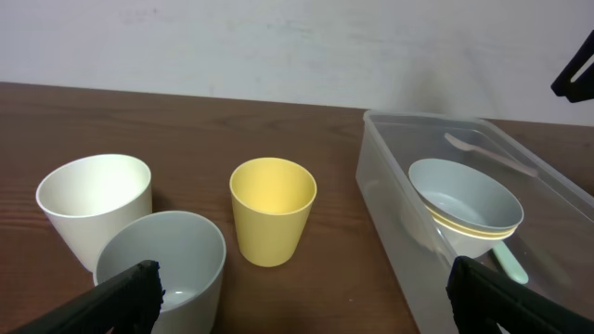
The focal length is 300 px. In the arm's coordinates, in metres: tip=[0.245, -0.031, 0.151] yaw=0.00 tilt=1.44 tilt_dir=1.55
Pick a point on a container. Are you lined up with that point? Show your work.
Container: at (380, 176)
Spot straight below the gripper: below the image
Error right in the image ≈ 0.103 m
Error up in the image ≈ 0.201 m
Image right, in the arm's axes = (cos(yaw), sin(yaw)) = (cos(0.00), sin(0.00)) = (1.000, 0.000)
Image up, in the arm's axes = (-sin(yaw), cos(yaw)) = (0.000, 1.000)
Move = error right · image right + error up · image up = 0.103 · (1.000, 0.000) + 0.201 · (0.000, 1.000) = (0.103, 0.201) m
Goal = tip + move = (0.245, -0.031) + (0.103, 0.201) = (0.348, 0.170) m
Distance to move = √(0.103² + 0.201²) = 0.226 m
Lined up (within 0.02 m)? 0.226 ≥ 0.02, so no
